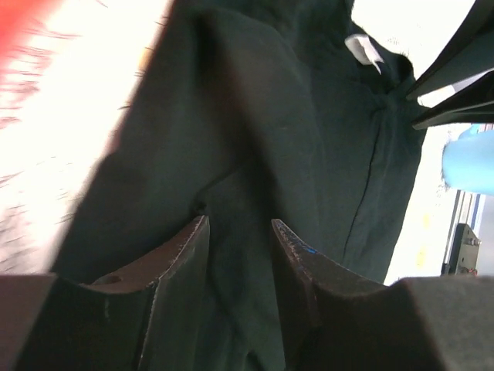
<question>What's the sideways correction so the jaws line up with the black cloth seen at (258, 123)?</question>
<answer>To be in line with the black cloth seen at (258, 123), the fingertips should slide 0.010 meters right.</answer>
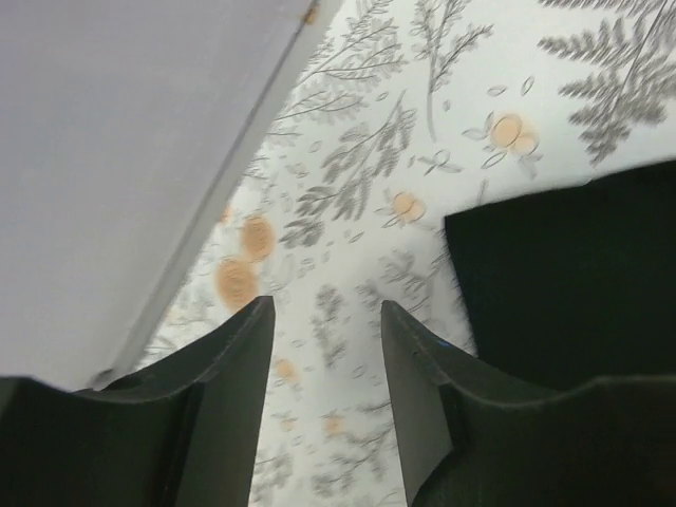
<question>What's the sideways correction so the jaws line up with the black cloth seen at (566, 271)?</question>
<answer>To be in line with the black cloth seen at (566, 271), the fingertips should slide 0.102 meters right.</answer>
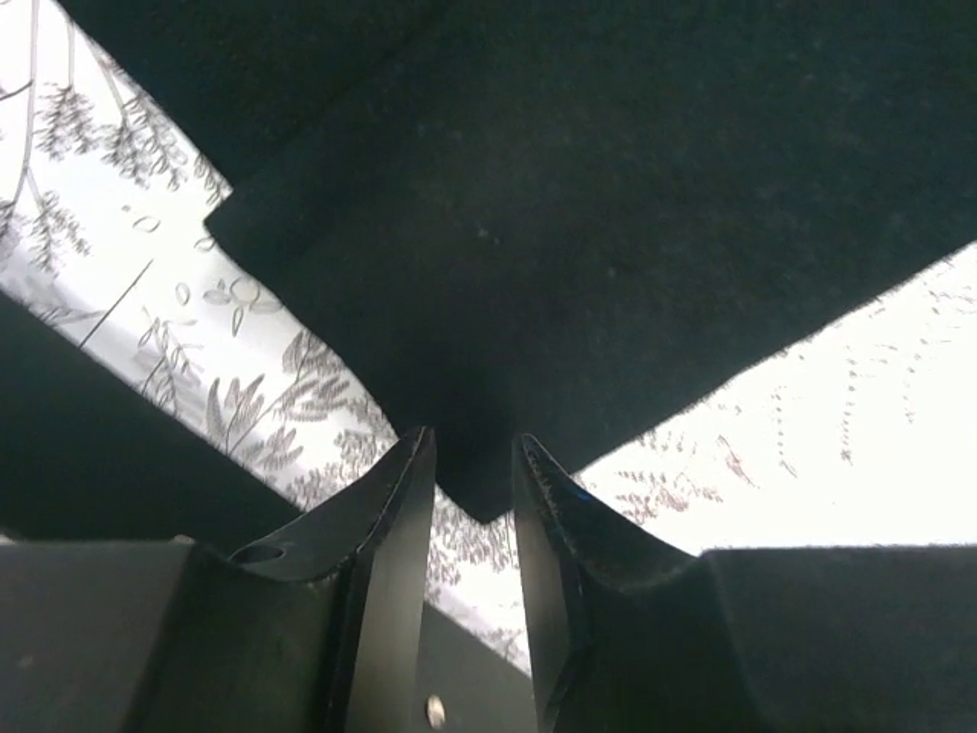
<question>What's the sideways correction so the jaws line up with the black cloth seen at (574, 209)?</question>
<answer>To be in line with the black cloth seen at (574, 209), the fingertips should slide 0.025 meters right.</answer>
